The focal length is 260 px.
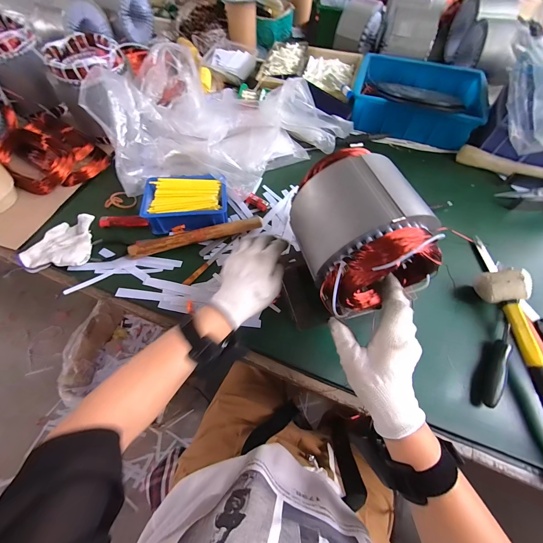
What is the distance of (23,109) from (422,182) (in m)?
0.96

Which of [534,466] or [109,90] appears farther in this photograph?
[109,90]

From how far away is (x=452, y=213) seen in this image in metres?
0.55

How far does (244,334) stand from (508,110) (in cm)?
67.3

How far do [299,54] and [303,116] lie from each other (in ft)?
0.81

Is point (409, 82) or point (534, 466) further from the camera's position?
point (409, 82)

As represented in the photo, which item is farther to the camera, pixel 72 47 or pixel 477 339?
pixel 72 47

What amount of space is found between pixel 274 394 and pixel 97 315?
2.427 ft

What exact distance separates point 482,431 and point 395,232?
0.32 m

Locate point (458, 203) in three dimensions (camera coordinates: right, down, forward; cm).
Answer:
(39.8, -14.4, 55.1)

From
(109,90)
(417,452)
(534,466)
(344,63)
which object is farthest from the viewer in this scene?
(344,63)

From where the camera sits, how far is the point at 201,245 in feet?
1.56

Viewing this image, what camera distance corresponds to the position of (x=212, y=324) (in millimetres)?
299

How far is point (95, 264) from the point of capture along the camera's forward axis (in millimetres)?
449

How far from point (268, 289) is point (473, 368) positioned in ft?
1.08

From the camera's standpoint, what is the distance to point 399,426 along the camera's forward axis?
0.781 ft

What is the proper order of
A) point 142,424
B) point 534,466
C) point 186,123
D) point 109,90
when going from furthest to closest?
point 186,123 > point 109,90 > point 534,466 > point 142,424

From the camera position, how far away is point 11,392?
1102 mm

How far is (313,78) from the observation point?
68.7 centimetres

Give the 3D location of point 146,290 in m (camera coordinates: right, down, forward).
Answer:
(-0.207, 0.032, 0.430)

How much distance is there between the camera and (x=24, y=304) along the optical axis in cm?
128.3

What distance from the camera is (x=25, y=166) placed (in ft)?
2.00

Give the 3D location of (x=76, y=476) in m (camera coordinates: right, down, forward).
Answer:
(-0.159, 0.167, 0.211)
